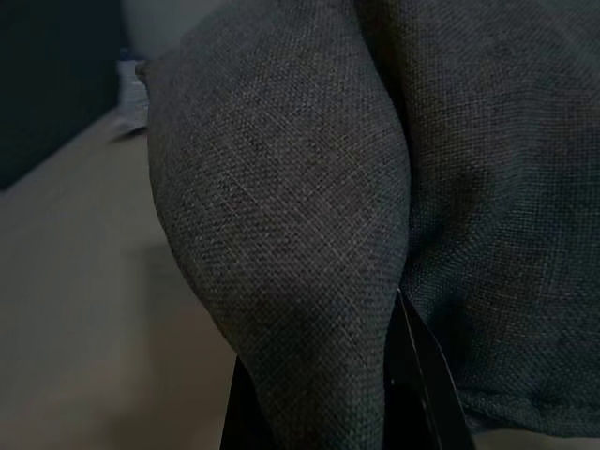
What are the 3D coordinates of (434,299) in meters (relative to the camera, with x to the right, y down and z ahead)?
(0.030, 0.018, 0.089)

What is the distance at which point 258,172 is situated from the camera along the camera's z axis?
67mm

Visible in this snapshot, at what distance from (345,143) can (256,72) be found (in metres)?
0.03

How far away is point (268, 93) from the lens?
0.248 feet

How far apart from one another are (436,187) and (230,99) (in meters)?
0.05

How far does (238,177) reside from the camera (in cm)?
6.7

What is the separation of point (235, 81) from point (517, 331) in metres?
0.08

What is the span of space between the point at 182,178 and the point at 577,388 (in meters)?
0.10

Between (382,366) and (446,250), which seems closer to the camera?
(382,366)

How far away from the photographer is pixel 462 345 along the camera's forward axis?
0.294 ft

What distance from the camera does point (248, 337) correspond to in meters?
0.06

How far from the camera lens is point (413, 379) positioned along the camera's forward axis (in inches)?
2.54

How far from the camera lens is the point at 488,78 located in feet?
0.25

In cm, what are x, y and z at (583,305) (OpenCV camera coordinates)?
(5.9, 1.7, 8.0)

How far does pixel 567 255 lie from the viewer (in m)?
0.08

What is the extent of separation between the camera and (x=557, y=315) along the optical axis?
81mm

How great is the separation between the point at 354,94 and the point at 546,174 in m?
0.04

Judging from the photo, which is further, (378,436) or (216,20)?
(216,20)

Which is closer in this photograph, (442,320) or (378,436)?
(378,436)

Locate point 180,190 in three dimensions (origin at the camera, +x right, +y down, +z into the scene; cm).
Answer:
(-2.3, -0.6, 7.2)

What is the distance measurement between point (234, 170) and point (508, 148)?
5.4cm
